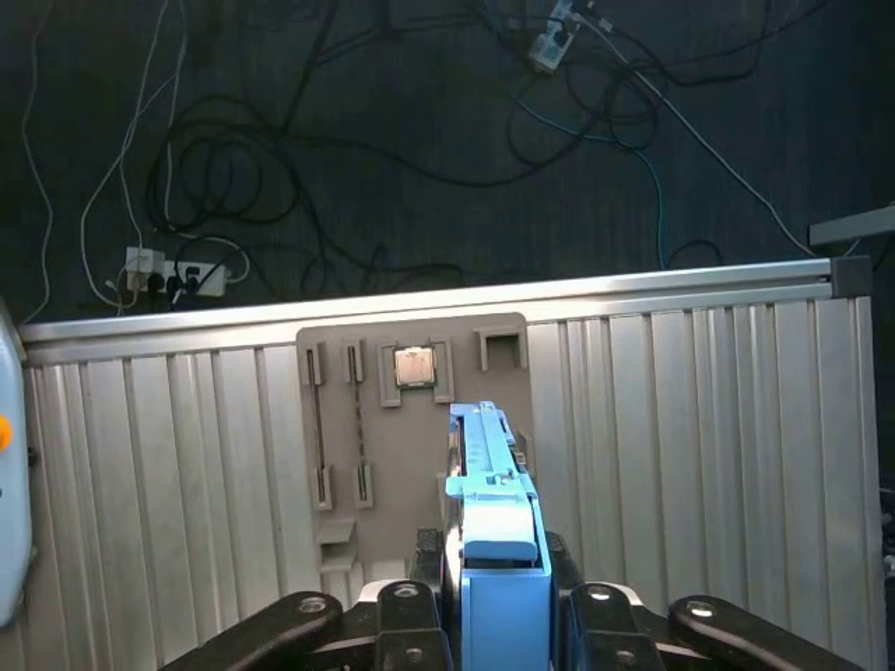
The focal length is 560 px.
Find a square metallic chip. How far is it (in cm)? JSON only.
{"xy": [414, 362], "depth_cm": 48.7}
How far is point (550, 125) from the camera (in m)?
1.32
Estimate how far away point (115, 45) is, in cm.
128.1
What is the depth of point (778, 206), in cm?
135.7
